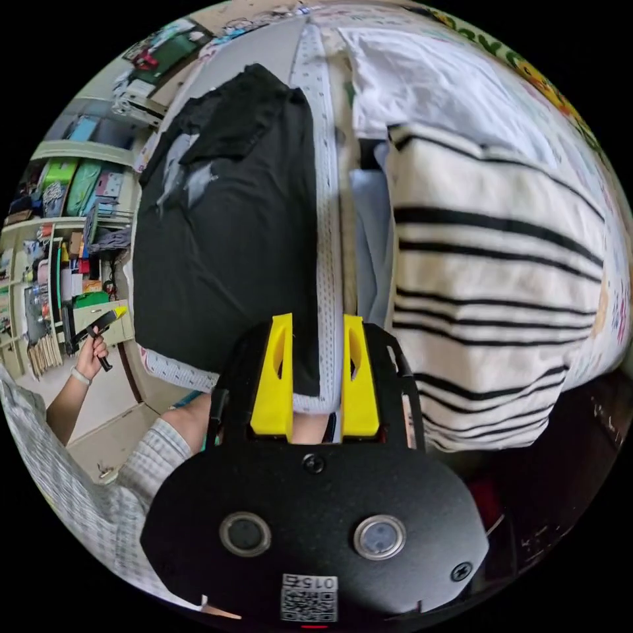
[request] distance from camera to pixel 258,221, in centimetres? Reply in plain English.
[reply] From where the picture was taken, pixel 258,221 is about 32.6 cm away.
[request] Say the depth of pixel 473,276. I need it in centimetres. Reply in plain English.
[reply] Pixel 473,276 appears at a camera distance of 16.4 cm.
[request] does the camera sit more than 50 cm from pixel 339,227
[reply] No
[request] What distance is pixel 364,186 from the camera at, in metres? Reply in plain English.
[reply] Along the camera's viewing axis, pixel 364,186 is 0.246 m out.
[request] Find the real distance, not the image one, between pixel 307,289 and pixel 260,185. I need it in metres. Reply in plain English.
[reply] A string stretched from pixel 307,289 to pixel 260,185 would measure 0.239 m.
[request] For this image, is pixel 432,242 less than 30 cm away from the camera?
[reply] Yes
